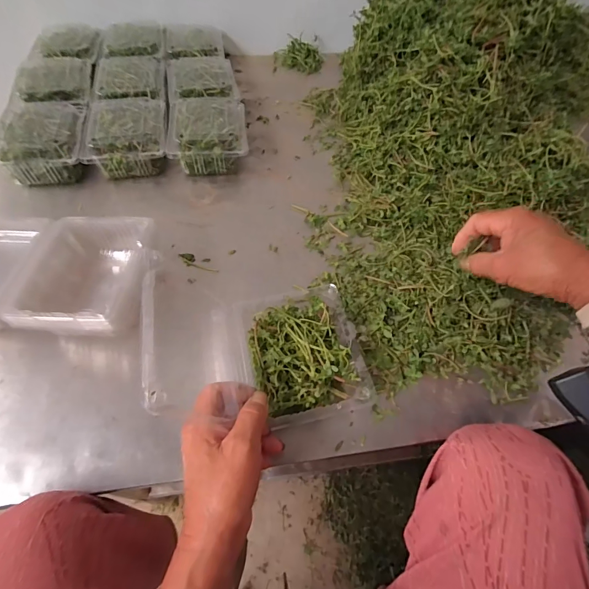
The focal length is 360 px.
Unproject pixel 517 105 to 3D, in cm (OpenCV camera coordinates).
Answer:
(35.3, -29.9, 56.3)

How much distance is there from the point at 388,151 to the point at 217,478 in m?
0.526

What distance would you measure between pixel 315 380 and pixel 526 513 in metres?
0.185

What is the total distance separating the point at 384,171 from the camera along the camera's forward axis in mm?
553

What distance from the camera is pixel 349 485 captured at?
1.000 metres

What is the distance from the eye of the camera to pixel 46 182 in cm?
50.9

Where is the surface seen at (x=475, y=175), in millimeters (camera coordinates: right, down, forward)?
(268, -176, 526)

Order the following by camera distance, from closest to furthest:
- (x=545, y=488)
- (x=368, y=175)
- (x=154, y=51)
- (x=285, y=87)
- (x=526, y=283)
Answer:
1. (x=545, y=488)
2. (x=526, y=283)
3. (x=368, y=175)
4. (x=154, y=51)
5. (x=285, y=87)

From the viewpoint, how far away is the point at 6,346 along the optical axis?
1.240ft

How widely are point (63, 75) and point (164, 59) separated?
164 mm

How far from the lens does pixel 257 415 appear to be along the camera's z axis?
283 millimetres

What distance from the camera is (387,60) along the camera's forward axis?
26.06 inches

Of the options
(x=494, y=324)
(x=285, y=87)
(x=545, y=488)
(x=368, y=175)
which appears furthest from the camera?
(x=285, y=87)

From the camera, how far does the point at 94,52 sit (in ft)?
2.070

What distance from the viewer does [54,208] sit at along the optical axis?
1.608 feet

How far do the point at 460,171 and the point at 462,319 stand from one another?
0.263 m

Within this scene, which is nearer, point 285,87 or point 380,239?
point 380,239

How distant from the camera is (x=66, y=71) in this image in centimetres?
57.4

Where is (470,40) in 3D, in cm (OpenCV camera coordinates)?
(26.5, -38.1, 53.5)

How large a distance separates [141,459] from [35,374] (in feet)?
0.484

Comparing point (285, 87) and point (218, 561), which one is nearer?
point (218, 561)

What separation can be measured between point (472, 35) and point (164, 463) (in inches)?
27.46

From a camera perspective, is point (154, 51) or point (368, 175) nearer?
point (368, 175)
